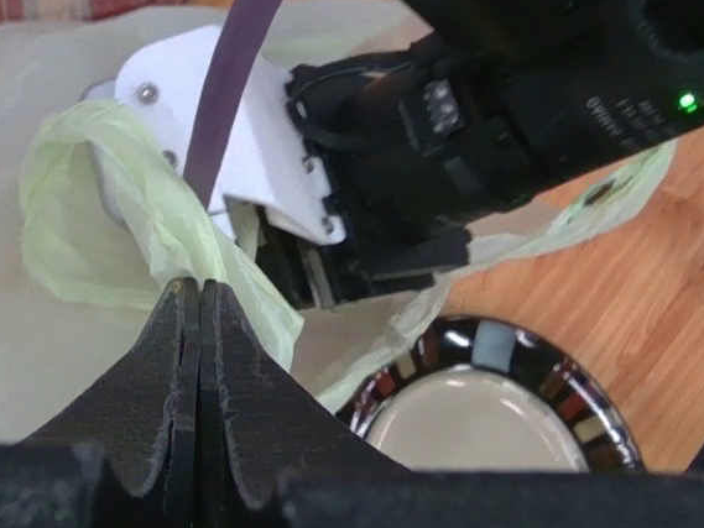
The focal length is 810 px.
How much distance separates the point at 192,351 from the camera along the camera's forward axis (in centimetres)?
10.9

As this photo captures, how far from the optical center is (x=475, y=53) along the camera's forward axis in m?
0.206

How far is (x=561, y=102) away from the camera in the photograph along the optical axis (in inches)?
8.24

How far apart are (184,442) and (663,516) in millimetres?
55

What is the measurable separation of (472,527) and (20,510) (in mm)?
18

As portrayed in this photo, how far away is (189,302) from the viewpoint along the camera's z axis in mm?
133

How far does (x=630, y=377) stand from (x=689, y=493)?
588 mm

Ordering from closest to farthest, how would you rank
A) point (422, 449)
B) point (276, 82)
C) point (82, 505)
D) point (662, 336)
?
point (82, 505) < point (276, 82) < point (422, 449) < point (662, 336)

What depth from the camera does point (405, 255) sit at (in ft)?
0.861

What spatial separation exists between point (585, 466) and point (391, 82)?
1.218 feet

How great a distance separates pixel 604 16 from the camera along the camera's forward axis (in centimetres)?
18.8

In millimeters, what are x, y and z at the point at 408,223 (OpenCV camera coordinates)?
(16, -13, 256)

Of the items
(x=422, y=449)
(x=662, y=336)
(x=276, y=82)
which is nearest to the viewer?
(x=276, y=82)

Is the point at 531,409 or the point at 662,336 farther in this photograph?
the point at 662,336

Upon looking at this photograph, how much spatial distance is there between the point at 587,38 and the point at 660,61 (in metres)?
0.017

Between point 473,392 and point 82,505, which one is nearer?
point 82,505

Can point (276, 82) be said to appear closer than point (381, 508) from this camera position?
No

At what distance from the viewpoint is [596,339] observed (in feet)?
1.952

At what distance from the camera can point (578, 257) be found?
0.609m

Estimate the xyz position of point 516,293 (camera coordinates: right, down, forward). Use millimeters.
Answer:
(108, 19, 580)

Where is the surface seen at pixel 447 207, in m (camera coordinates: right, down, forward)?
(0.027, -0.017, 0.244)

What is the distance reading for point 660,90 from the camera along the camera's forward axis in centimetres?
19.5

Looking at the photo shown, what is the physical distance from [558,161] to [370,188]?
5.6cm
